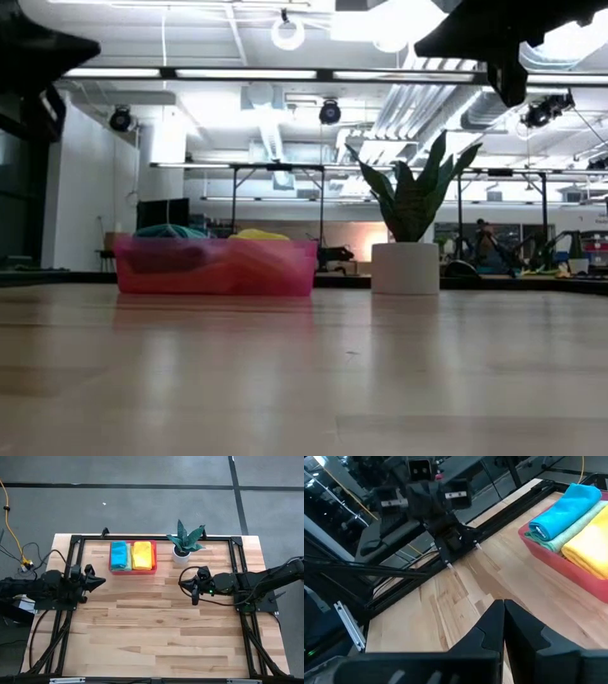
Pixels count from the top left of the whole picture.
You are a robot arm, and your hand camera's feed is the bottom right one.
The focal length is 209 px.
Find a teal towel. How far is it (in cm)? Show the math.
Location: (566, 503)
Edges: (537, 536), (593, 485)
Size in pixels = sqrt((593 - 537)^2 + (536 - 485)^2) = 76 px
Actual size ≈ 15.7 cm
Depth = focal length * actual size / size in pixels = 209 * 15.7 / 76 = 43.2 cm
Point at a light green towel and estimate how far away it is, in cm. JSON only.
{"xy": [577, 522], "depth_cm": 41.7}
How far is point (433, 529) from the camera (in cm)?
59.1
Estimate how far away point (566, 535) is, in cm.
40.8
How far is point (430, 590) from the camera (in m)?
0.611
